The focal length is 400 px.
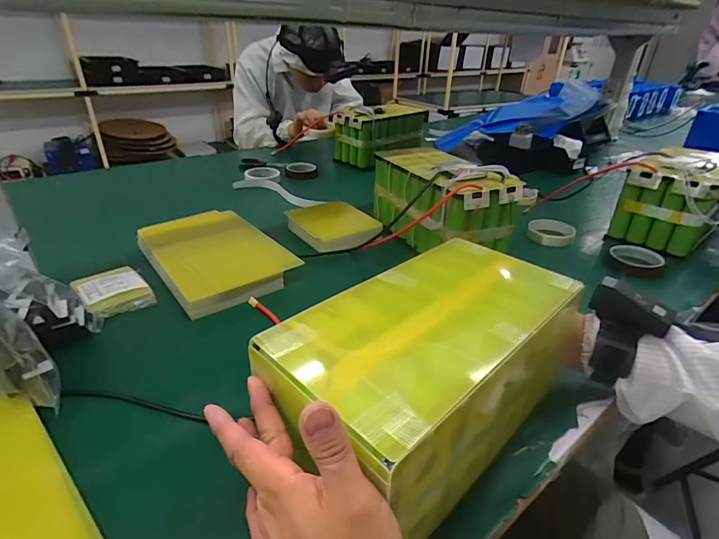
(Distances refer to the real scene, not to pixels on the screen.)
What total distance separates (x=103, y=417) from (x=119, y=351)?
0.104 meters

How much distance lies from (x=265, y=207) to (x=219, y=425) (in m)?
0.718

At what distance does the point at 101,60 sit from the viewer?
6.864 feet

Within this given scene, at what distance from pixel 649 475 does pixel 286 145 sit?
1.347m

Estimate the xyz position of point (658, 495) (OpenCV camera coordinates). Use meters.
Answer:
(0.764, 0.578, 1.028)

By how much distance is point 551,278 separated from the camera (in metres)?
0.391

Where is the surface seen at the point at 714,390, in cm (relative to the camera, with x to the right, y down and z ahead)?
(30.9, 10.5, 35.0)

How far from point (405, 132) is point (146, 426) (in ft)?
3.284

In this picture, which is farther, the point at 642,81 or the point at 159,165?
the point at 642,81

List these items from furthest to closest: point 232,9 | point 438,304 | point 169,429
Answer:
point 232,9 > point 169,429 > point 438,304

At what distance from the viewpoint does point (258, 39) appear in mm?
1178

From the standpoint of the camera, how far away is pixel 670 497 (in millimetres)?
1012

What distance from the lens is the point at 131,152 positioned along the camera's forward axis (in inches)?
93.25

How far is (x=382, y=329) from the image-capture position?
0.311 metres

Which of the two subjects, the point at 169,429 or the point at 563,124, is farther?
the point at 563,124

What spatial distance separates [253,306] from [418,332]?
1.081ft

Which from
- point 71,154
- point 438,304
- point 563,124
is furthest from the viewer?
point 71,154

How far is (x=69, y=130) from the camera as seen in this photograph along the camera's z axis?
227.3 centimetres

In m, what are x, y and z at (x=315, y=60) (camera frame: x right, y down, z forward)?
(-0.125, -0.593, 1.138)

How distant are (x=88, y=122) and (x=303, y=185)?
1940mm

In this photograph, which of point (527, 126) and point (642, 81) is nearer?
point (527, 126)

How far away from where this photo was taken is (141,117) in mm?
2405

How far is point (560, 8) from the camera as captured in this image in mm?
722
